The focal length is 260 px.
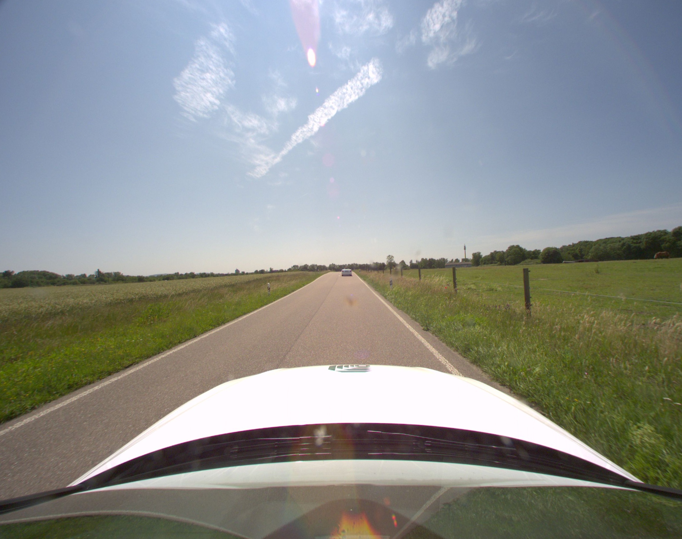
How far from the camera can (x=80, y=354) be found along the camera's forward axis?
469 cm

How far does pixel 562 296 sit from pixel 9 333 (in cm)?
1780

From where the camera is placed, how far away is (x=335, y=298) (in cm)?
1310

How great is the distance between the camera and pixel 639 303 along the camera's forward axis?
26.1ft

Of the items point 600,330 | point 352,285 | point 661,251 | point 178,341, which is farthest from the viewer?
point 661,251

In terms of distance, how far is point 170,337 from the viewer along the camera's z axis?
19.8ft

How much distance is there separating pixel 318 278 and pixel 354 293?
21955 millimetres

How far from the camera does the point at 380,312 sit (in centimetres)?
874

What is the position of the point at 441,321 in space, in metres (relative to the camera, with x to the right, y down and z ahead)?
(2.30, 1.27, 6.11)

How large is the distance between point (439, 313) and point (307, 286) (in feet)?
57.1

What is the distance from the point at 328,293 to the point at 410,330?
1013 cm

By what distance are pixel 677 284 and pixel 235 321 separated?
18.7 meters

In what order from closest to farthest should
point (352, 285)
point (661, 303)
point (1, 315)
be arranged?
point (661, 303) → point (1, 315) → point (352, 285)

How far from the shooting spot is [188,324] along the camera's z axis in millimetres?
7144

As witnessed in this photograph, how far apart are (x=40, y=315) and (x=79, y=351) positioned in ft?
23.6

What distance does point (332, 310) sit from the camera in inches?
366

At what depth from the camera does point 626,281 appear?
529 inches

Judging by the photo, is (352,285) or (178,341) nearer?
(178,341)

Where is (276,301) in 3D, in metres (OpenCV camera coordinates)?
(-3.68, 1.74, 13.52)

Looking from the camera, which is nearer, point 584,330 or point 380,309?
point 584,330

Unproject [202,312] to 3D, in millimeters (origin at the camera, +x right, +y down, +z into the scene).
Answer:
(-5294, 1605, 9402)

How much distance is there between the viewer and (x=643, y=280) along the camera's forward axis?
1340 centimetres
